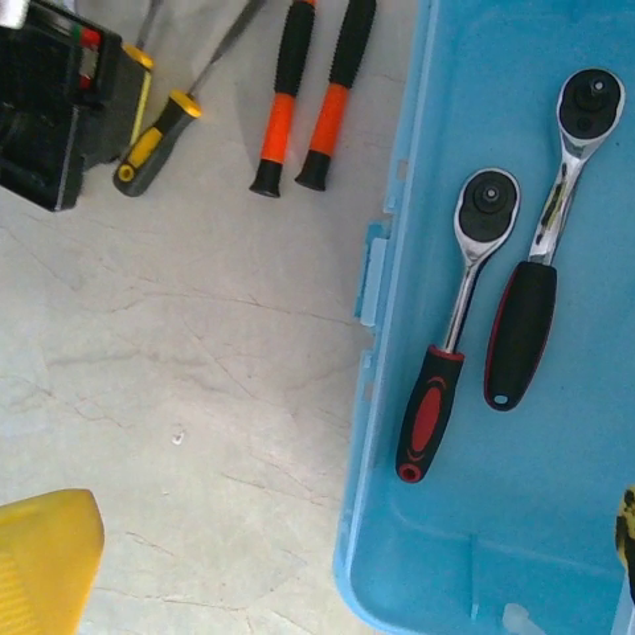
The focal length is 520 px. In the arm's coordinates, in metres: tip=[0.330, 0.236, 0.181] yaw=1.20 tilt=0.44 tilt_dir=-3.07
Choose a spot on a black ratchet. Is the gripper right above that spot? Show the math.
Black ratchet: at (547, 237)
Spot straight below the gripper: (420, 372)
Gap right in the picture ≈ 0.056 m
Gap up in the picture ≈ 0.060 m
Picture right, in the arm's axes = (cos(yaw), sin(yaw)) = (cos(1.20), sin(1.20)) = (0.362, 0.932)
Picture up, in the arm's axes = (-sin(yaw), cos(yaw)) = (-0.932, 0.362)
Move = gap right · picture right + gap up · picture up = 0.056 · (0.362, 0.932) + 0.060 · (-0.932, 0.362) = (-0.036, 0.074) m
New position = tip + move = (0.330, 0.236) + (-0.036, 0.074) = (0.294, 0.310) m
Length of the move = √((-0.036)² + 0.074²) = 0.082 m
Lined up (within 0.02 m)? 0.082 ≥ 0.02, so no
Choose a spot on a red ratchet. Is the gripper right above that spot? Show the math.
Red ratchet: at (455, 331)
Spot straight below the gripper: (420, 372)
Gap right in the picture ≈ 0.016 m
Gap up in the picture ≈ 0.019 m
Picture right, in the arm's axes = (cos(yaw), sin(yaw)) = (cos(1.20), sin(1.20)) = (0.362, 0.932)
Picture up, in the arm's axes = (-sin(yaw), cos(yaw)) = (-0.932, 0.362)
Move = gap right · picture right + gap up · picture up = 0.016 · (0.362, 0.932) + 0.019 · (-0.932, 0.362) = (-0.012, 0.022) m
New position = tip + move = (0.330, 0.236) + (-0.012, 0.022) = (0.318, 0.258) m
Length of the move = √((-0.012)² + 0.022²) = 0.025 m
Lined up (within 0.02 m)? 0.025 ≥ 0.02, so no
